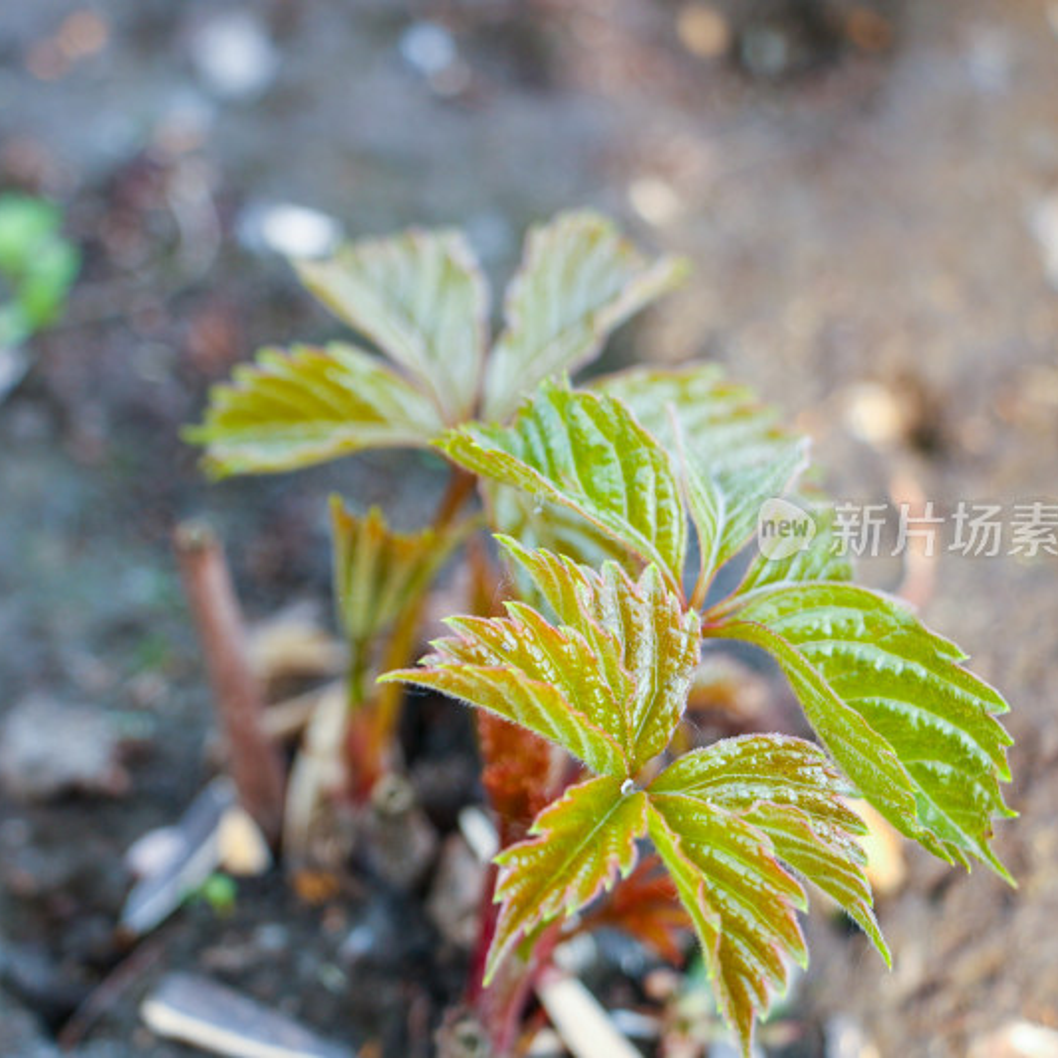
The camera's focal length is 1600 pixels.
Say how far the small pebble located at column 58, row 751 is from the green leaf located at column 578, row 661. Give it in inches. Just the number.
4.1

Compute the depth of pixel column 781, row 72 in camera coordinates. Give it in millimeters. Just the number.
314

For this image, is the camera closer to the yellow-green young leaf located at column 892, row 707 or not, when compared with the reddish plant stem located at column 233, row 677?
Yes.

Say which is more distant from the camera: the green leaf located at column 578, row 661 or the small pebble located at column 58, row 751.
small pebble

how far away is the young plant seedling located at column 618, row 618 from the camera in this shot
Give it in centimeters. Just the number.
13.9

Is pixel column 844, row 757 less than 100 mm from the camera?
No.

